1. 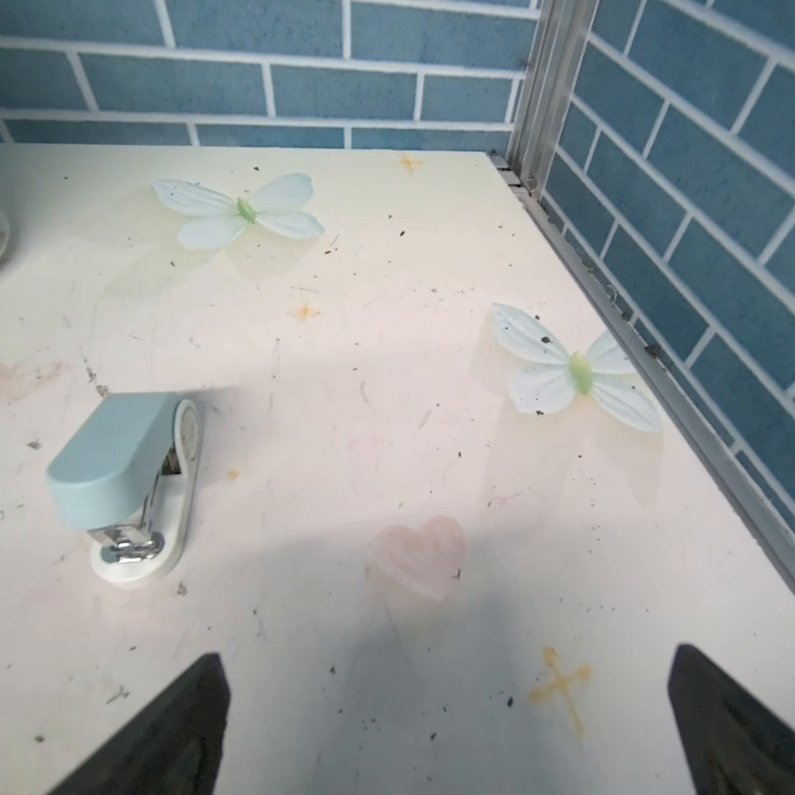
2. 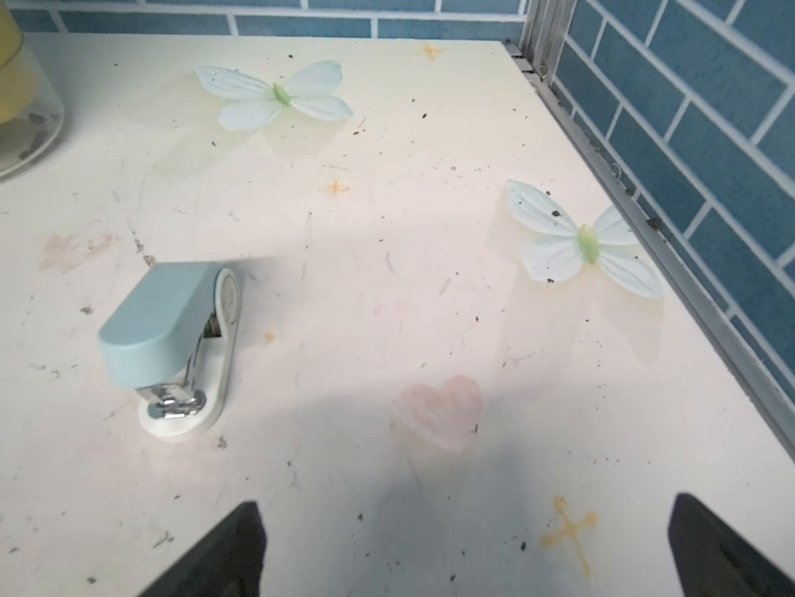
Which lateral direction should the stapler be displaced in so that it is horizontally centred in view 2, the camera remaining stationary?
right

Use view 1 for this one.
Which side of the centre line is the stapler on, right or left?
left

